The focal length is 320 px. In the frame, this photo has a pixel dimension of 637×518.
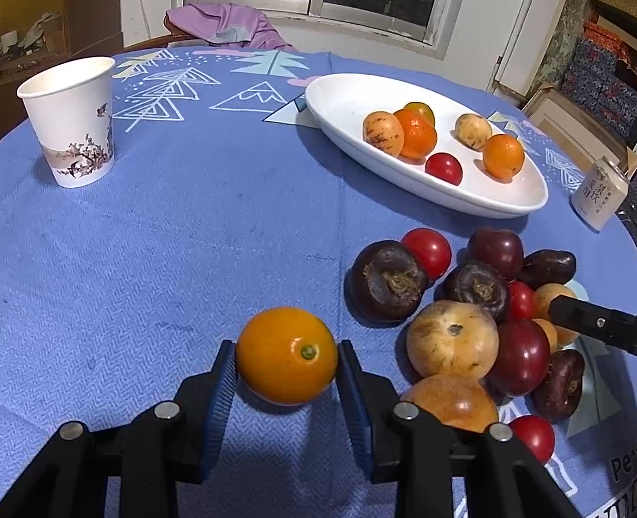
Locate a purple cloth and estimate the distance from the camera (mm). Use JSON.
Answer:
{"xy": [227, 27], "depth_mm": 805}

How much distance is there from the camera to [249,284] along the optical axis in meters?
0.162

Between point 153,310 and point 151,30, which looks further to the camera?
point 151,30

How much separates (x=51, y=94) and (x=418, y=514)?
0.244 meters

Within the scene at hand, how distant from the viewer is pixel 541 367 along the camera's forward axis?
126 mm

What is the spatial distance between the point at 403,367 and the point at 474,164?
0.251 metres

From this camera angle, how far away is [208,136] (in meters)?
0.251

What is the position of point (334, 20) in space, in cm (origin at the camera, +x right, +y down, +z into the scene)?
(9.4, -100.6, 109.8)

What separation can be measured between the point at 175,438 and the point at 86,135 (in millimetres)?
200

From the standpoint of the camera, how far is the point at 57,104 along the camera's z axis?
0.132 metres

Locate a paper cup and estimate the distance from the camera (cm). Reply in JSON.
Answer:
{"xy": [72, 121], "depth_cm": 14.8}

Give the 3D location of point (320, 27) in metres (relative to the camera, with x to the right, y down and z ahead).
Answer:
(0.034, -0.957, 1.092)

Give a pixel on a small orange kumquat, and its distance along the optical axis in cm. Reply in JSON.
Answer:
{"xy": [286, 355], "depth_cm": 10.1}

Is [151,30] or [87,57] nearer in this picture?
[87,57]

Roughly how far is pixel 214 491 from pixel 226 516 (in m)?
0.011

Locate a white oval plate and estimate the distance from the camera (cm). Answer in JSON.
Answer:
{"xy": [343, 98], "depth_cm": 32.1}

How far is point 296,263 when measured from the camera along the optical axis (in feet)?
0.583

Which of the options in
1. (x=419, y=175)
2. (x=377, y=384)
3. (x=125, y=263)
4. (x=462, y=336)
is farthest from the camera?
(x=419, y=175)

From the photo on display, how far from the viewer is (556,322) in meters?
0.158

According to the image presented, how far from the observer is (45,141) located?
0.487 ft

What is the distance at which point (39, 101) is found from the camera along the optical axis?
0.405 ft
